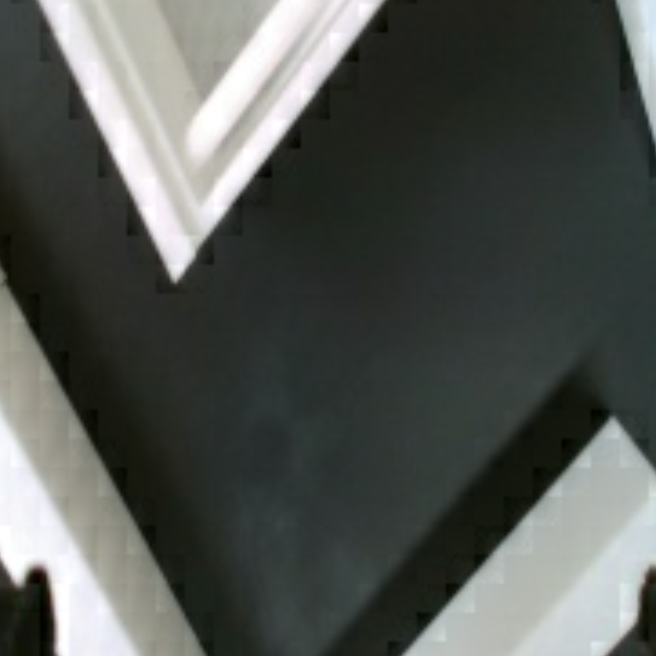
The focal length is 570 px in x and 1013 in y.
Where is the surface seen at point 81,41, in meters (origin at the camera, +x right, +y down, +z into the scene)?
(-0.052, -0.034, 0.120)

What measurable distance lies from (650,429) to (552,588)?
0.184 ft

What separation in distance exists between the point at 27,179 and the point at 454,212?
140 mm

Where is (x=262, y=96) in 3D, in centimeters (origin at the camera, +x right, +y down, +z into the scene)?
(-1.5, -3.1, 13.4)

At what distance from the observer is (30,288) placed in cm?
18.8

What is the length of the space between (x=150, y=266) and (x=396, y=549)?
0.106 metres

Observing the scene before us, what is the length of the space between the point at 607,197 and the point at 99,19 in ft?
0.533

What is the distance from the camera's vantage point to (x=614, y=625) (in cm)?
18.9

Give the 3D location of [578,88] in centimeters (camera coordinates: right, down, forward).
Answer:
(8.1, -4.4, 19.0)

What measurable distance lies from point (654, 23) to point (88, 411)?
0.637ft

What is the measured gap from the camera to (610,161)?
195 mm

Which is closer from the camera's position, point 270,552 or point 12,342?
point 12,342

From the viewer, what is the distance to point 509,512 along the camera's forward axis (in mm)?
215

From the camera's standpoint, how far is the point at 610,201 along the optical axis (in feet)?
0.648

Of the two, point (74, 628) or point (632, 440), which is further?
point (632, 440)

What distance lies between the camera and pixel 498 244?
0.197m

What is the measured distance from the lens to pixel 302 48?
0.131m

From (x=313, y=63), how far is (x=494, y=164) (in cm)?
8.8

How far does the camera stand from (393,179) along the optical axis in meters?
0.190

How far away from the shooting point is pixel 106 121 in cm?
12.2
